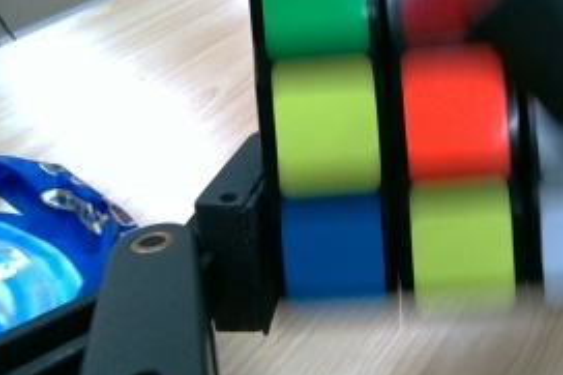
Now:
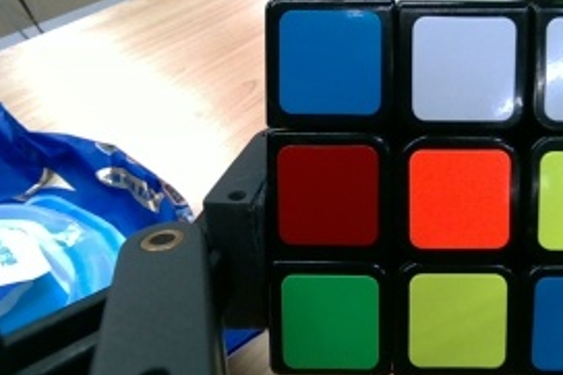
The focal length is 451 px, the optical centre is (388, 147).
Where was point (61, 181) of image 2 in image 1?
[6, 205]
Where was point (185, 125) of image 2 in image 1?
[142, 138]
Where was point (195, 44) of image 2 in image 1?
[156, 52]
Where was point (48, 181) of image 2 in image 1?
out of view
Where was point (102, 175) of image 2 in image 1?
[47, 197]
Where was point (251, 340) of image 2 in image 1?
hidden
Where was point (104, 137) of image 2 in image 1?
[59, 155]
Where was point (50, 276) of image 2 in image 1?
out of view
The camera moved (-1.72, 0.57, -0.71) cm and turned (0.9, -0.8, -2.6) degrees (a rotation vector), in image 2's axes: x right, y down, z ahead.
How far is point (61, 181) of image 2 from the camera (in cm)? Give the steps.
Same point in image 1: (6, 205)
Lens distortion: small
Corrected for the turn = (6, 205) rotated by (-0.9, 0.8, 2.6) degrees = (14, 194)
Disparity in x = 14 − 61 = -47 px
Pixels from centre = 14 − 388 = -374 px
Depth = (focal length × move right − pixels from centre × move ahead) ÷ disparity = (451 × (-1.72) − (-374) × (-0.71)) ÷ (-47) = (-775.72 − 265.54) ÷ (-47) = -1041.26 ÷ (-47) = 22.2 cm
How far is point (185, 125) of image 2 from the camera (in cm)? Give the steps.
Same point in image 1: (142, 138)
Lens distortion: small
Corrected for the turn = (142, 138) rotated by (-0.9, 0.8, 2.6) degrees = (151, 134)
Disparity in x = 151 − 185 = -34 px
Pixels from centre = 151 − 388 = -237 px
Depth = (focal length × move right − pixels from centre × move ahead) ÷ disparity = (451 × (-1.72) − (-237) × (-0.71)) ÷ (-34) = (-775.72 − 168.27) ÷ (-34) = -943.99 ÷ (-34) = 27.8 cm
